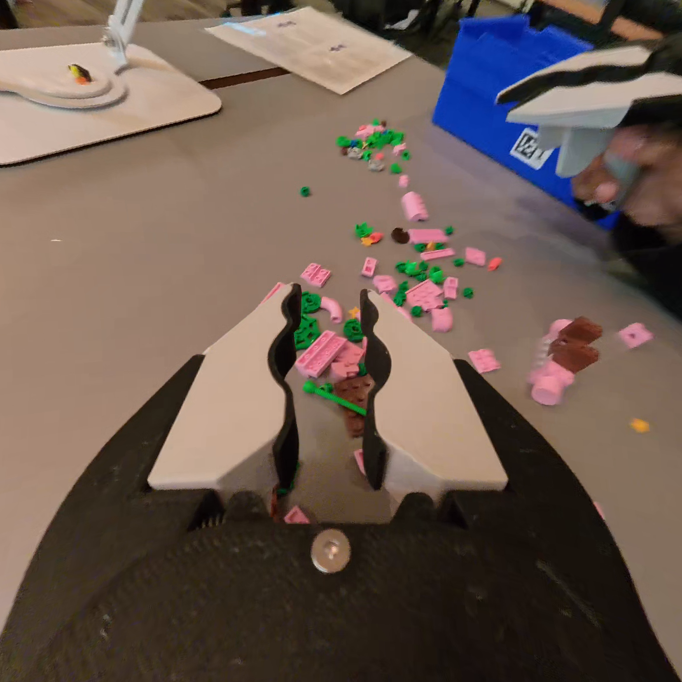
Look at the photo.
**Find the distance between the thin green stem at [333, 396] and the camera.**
186 mm from the camera.

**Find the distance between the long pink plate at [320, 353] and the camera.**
199 mm from the camera.

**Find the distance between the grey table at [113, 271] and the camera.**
204 mm from the camera.

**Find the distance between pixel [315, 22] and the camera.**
550 mm from the camera.

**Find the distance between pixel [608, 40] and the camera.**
1122 mm from the camera.

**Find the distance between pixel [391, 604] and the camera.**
47 mm from the camera.

